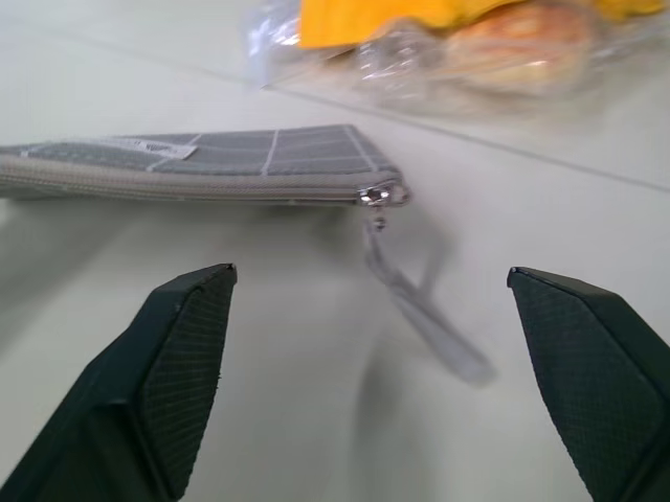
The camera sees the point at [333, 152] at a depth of 17 cm.
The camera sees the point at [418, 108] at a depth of 28 cm.
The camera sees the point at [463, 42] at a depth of 26 cm.
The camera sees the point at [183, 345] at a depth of 7 cm.
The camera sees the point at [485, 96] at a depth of 27 cm.
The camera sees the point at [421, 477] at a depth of 12 cm.
